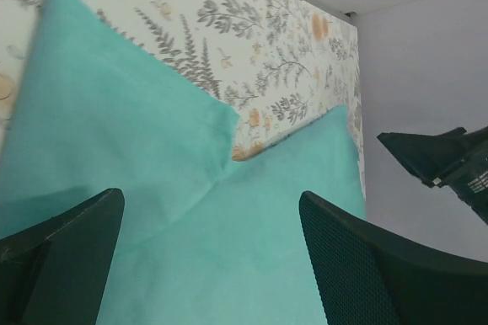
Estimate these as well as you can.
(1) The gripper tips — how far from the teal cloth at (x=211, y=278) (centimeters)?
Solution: approximately 12.0 cm
